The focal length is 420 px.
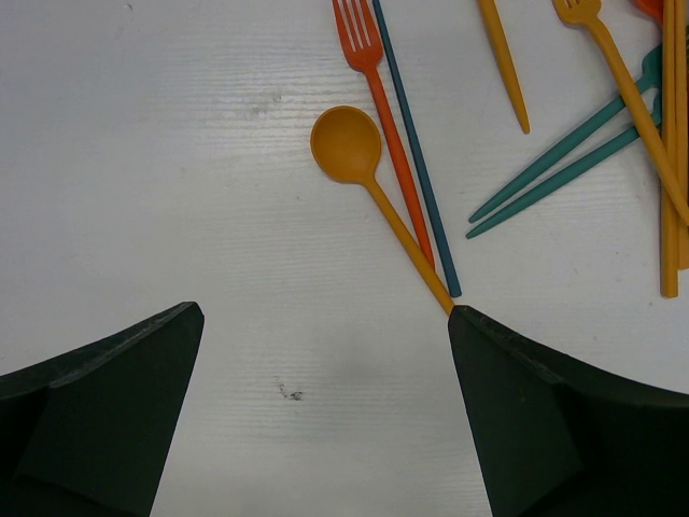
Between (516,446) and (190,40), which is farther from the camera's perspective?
(190,40)

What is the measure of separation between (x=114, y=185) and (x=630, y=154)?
323 millimetres

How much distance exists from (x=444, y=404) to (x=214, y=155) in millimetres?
218

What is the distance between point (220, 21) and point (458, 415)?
291 mm

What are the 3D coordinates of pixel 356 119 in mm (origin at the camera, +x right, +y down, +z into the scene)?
(10, -85, 246)

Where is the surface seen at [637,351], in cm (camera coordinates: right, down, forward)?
(18.8, 5.5, 26.2)

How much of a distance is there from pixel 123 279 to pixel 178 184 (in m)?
0.074

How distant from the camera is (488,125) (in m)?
0.253

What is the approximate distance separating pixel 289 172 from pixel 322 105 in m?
0.046

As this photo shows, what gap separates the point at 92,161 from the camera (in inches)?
10.68

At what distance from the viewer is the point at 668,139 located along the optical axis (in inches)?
9.41

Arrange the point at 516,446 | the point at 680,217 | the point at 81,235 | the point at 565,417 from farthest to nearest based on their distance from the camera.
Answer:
the point at 81,235
the point at 680,217
the point at 516,446
the point at 565,417

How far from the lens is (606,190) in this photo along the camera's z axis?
0.253m

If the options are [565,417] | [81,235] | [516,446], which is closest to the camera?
[565,417]

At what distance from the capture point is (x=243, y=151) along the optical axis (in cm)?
26.4

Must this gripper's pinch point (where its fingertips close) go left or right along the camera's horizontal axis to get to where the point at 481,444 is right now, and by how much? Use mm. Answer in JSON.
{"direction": "right", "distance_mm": 45}

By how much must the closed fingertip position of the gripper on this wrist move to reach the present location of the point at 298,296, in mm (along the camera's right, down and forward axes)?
(-21, 3, 123)

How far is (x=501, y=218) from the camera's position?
0.843 feet

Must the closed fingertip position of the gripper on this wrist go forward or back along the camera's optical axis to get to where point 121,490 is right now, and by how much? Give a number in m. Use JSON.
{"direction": "back", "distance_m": 0.052}

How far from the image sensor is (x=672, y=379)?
10.35 inches

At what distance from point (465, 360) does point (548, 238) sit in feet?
0.530

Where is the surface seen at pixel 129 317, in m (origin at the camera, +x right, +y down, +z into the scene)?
(-0.142, 0.035, 0.282)

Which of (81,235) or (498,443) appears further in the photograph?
(81,235)

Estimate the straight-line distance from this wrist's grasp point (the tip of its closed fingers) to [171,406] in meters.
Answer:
0.057

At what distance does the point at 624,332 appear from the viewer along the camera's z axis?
10.30 inches

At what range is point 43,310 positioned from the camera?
285 millimetres

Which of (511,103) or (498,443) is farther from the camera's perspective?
(511,103)
